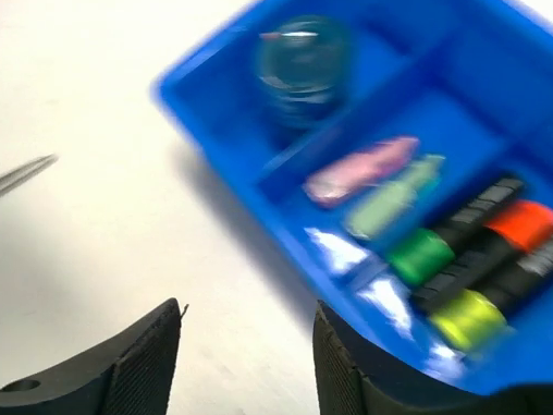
the pink highlighter at <361, 170> lateral offset from jaws: Right 76 mm
